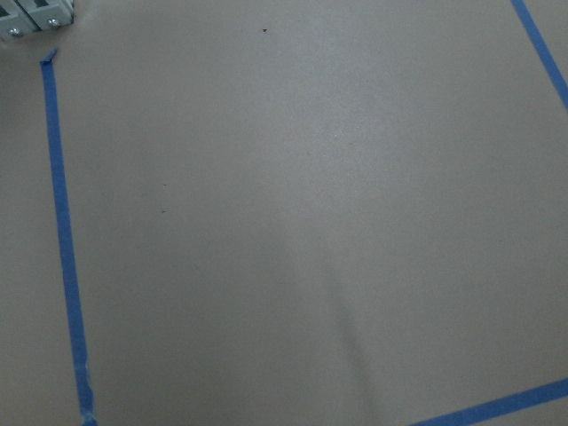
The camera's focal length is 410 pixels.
(1) camera to the spot at x=389, y=283 distance pls
Measure in centimeters. Digits only.
Solution: 28.7
(2) camera to the spot at x=440, y=145 distance pls
Measure in centimeters. Digits only.
Solution: 31.5
(3) camera to the spot at x=350, y=198 distance pls
Measure in centimeters. Digits only.
Solution: 30.6
(4) camera to the spot at x=551, y=262 distance pls
Measure in centimeters. Digits only.
Solution: 28.7
(5) camera to the spot at x=123, y=136 distance pls
Measure in centimeters. Digits only.
Solution: 32.8
(6) camera to the spot at x=51, y=285 distance pls
Measure in centimeters. Digits only.
Solution: 29.4
(7) Find the distance between the spot at x=198, y=327 and the camera. Measure in centimeters. Digits only.
Solution: 28.2
